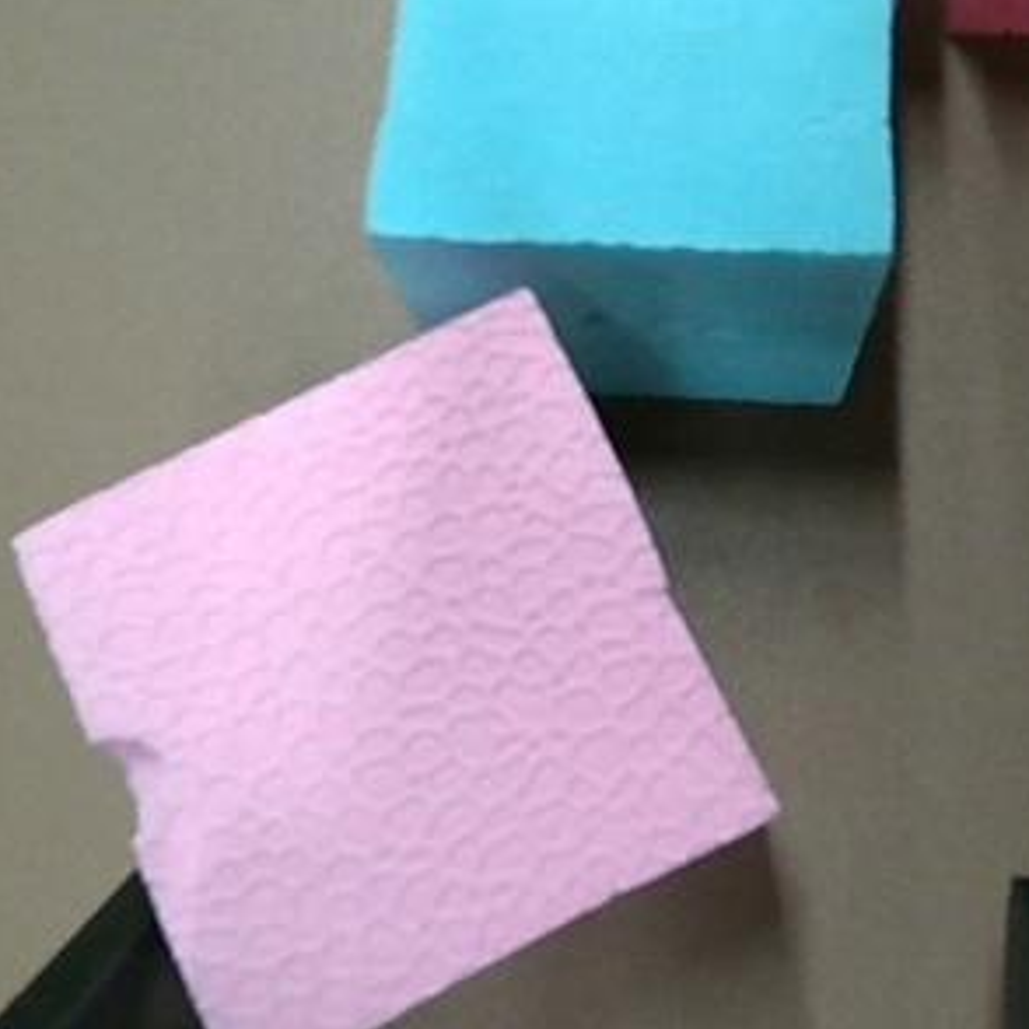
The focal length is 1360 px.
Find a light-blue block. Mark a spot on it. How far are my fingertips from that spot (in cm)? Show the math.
Where the fingertips would meet: pixel (611, 948), depth ≈ 16.4 cm
Light-blue block: pixel (635, 120), depth ≈ 14.9 cm
Ahead = object depth - fingertip depth = 14.9 - 16.4 = -1.5 cm
Right of the fingertips ≈ 0.4 cm
Down from the fingertips ≈ -9.7 cm
Total distance = √(ahead² + right² + down²) = √((-1.5)² + 0.4² + (-9.7)²) = 9.8 cm
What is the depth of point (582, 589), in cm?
13.2
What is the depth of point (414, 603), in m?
0.131
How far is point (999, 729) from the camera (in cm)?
18.9
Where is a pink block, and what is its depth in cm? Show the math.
Position in the image: (372, 638)
Opposite edges: (254, 422), (511, 951)
Span in the image = √((511 - 254)² + (951 - 422)²) = 588 px
Real span ≈ 5.7 cm
Distance from the camera = focal length · real span / span in the image = 1360 · 5.7 / 588 = 13.2 cm
